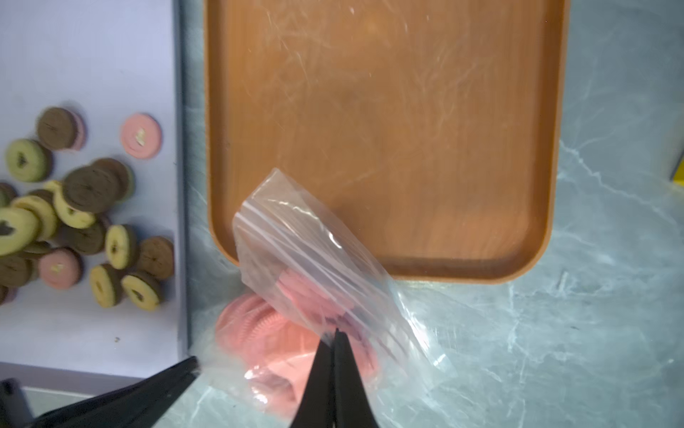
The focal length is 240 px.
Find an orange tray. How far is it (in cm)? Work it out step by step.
Pixel: (407, 129)
Opposite edges: (206, 141), (558, 141)
Size in pixels = 558 - 206 = 352 px
Actual size ≈ 22.9 cm
Depth = focal length * actual size / size in pixels = 240 * 22.9 / 352 = 15.6 cm
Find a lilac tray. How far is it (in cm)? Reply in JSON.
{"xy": [93, 55], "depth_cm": 18.2}
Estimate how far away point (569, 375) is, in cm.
16.5
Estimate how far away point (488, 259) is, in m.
0.162
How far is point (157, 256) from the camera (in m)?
0.177
